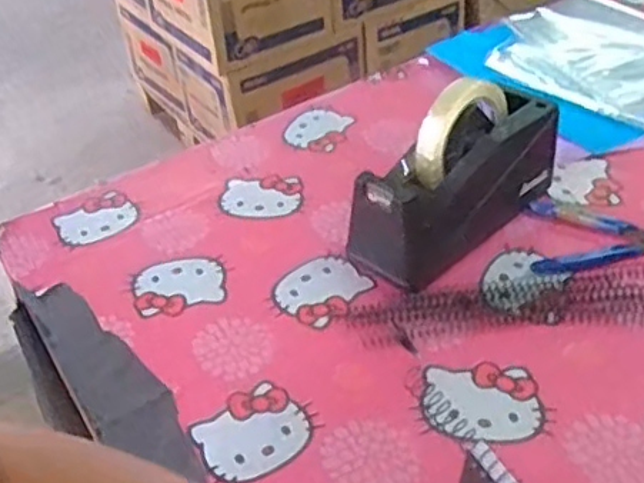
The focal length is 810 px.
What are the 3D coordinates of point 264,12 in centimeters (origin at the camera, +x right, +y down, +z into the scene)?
(-14.9, -59.6, 210.4)

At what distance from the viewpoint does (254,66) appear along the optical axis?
215.1 cm

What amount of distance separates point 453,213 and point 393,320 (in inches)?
4.12

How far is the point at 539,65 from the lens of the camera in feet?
3.038

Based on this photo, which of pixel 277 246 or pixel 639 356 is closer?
pixel 639 356

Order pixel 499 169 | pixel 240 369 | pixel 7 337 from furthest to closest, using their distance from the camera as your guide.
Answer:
pixel 7 337
pixel 499 169
pixel 240 369

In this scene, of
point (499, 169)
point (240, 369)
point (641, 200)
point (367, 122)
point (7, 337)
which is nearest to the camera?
point (240, 369)

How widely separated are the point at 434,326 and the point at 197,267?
0.218m

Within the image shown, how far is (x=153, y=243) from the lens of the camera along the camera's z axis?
0.756 meters

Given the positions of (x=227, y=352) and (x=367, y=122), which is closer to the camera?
(x=227, y=352)

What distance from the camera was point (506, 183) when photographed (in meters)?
0.706

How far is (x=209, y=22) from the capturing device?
1990 mm

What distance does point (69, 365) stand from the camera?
643 millimetres

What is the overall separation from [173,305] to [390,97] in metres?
0.376

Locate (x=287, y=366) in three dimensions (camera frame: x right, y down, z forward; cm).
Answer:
(-2.6, 9.5, 61.6)

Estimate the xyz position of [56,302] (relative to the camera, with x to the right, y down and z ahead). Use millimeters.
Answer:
(-233, 53, 704)

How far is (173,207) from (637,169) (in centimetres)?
45.0

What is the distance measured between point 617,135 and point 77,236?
54.5cm

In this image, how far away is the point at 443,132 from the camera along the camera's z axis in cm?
67.1

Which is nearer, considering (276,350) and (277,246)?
(276,350)

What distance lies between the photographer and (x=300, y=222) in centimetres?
77.1

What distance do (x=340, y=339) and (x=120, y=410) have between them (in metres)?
0.176

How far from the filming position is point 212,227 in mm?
772
